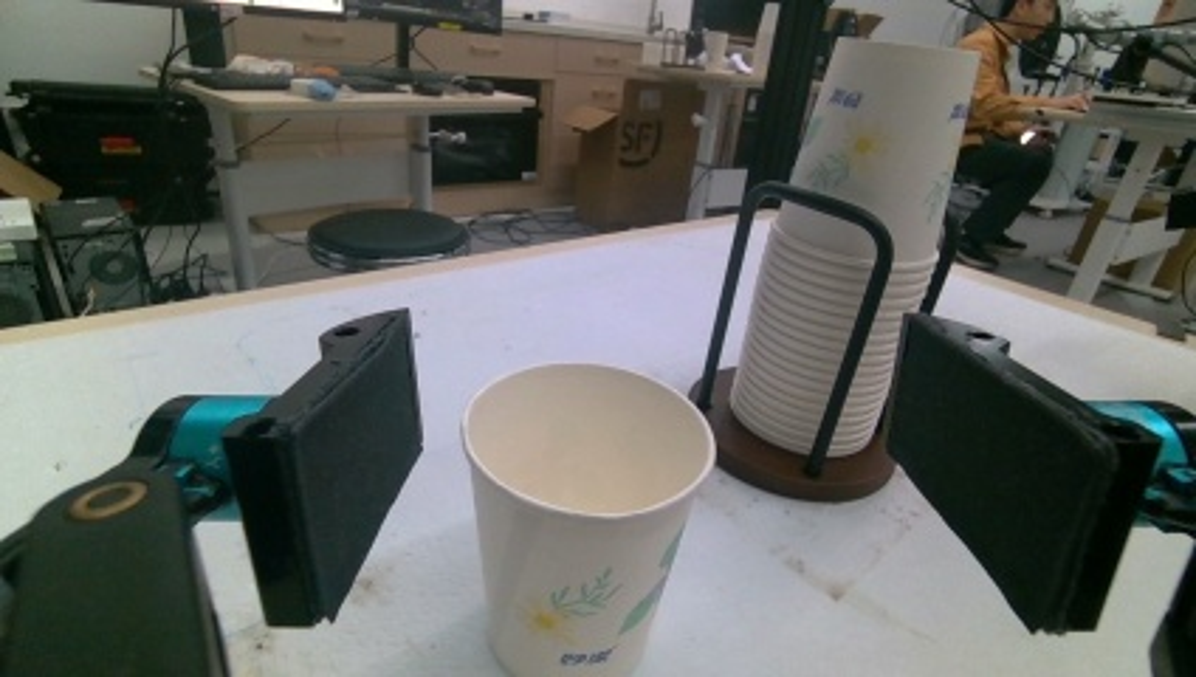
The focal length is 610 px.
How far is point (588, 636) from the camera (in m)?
0.168
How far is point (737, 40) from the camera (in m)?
2.329
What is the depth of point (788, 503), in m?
0.270
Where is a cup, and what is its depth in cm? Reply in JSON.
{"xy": [588, 438], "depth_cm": 19.8}
